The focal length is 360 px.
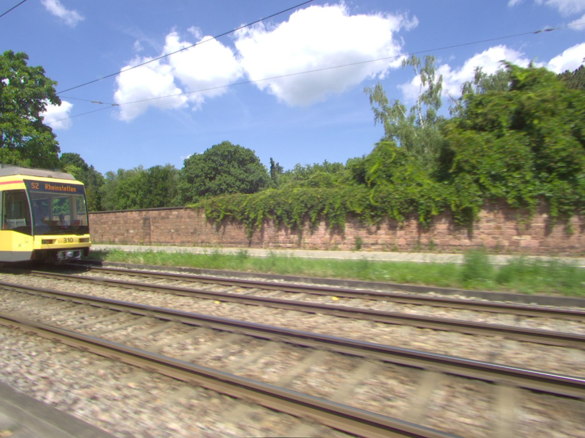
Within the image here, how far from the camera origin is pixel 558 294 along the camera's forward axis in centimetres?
667

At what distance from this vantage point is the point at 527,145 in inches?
473

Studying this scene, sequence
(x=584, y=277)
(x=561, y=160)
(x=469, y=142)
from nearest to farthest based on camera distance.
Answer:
(x=584, y=277) → (x=561, y=160) → (x=469, y=142)

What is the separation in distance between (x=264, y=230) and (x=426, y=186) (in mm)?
7149

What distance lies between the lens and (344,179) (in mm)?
16420

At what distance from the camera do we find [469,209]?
1270 cm

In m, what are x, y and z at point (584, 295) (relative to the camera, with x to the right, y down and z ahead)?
(5.09, 1.29, 6.43)

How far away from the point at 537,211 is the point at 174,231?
650 inches

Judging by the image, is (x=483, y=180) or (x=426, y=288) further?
(x=483, y=180)

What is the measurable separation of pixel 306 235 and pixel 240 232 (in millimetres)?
3589

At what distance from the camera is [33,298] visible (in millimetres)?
7724

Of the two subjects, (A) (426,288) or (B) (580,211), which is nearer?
(A) (426,288)

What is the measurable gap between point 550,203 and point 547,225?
0.68 meters

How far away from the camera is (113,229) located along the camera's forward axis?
2269cm

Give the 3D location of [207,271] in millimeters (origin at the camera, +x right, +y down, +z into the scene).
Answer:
(-2530, 1491, 10507)

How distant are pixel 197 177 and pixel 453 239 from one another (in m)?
67.0

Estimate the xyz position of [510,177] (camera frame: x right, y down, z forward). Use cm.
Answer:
(716, -132, 1210)

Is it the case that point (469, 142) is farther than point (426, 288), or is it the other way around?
point (469, 142)

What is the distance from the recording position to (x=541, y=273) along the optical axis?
745 cm

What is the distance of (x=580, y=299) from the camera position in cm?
640

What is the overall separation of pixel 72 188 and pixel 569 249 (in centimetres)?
1647

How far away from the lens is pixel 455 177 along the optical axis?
42.6ft

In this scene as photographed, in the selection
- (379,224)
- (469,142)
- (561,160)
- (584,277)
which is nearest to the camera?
(584,277)
